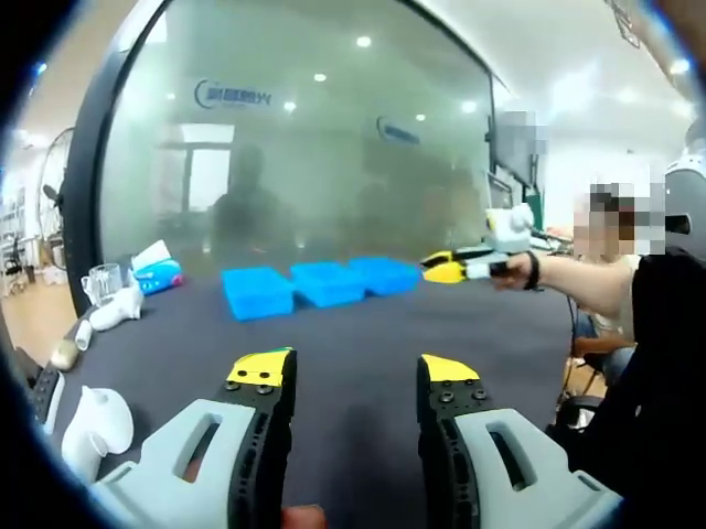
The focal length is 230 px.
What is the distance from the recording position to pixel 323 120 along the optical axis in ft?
2.163

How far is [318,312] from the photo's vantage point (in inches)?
16.91

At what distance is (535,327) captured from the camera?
35.9 cm

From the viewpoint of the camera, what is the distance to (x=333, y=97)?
656 millimetres

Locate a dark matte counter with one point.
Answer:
(353,336)

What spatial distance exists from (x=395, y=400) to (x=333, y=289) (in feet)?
0.894

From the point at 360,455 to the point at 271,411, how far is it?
0.146 m

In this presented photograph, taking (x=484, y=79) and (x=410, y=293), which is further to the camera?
(x=484, y=79)

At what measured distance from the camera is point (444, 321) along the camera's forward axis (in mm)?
412

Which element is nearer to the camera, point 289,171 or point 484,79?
point 289,171

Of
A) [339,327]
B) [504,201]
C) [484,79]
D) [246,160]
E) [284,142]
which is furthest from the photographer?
[484,79]

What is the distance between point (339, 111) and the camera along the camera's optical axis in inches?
26.82

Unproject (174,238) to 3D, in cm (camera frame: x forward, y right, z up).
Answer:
(48.1, -49.8, 4.9)

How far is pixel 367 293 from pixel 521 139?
101.5cm

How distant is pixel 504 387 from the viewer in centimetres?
21.4

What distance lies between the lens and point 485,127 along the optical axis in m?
1.236

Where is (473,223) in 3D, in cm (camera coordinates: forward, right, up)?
(128.8, 68.2, 20.3)

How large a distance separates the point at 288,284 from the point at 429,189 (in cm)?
81.1
